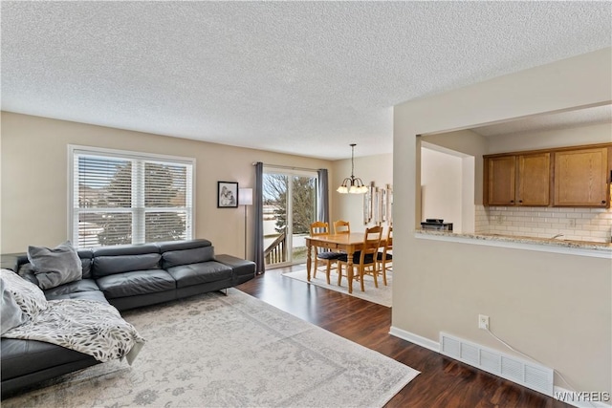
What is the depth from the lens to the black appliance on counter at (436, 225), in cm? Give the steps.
Edge pixels: (420, 223), (453, 225)
Actual size across the line of sight ≈ 33.4 cm
Size in the image = √((453 - 420)² + (225 - 223)²) = 33 px
Focal length ≈ 290 px
Distance from the camera = focal length · actual size / size in the image = 290 · 33.4 / 33 = 293.5 cm
